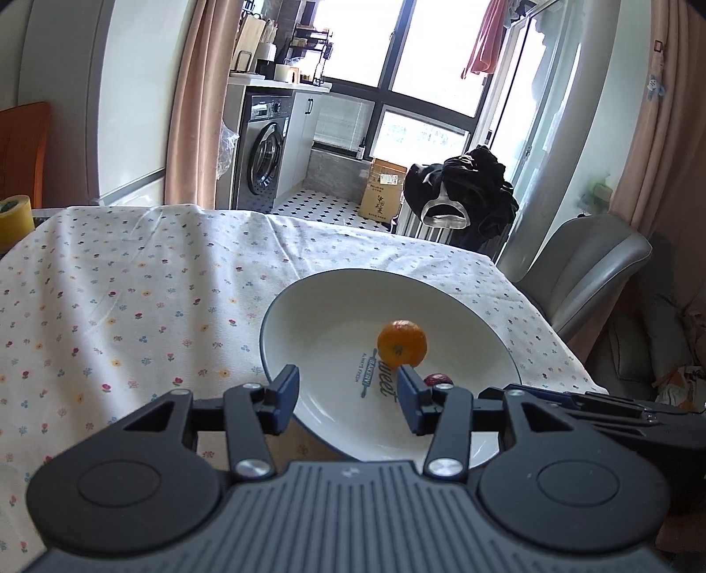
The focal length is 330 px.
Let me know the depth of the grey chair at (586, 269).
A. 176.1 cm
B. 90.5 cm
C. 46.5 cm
B.
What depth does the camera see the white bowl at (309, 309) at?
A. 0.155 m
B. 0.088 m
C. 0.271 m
C.
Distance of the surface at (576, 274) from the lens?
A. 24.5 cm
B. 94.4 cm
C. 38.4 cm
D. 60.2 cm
B.
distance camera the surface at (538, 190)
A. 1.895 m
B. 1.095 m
B.
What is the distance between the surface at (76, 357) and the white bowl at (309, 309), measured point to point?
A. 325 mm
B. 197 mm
B.
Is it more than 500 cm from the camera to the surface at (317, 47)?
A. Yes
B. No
B.
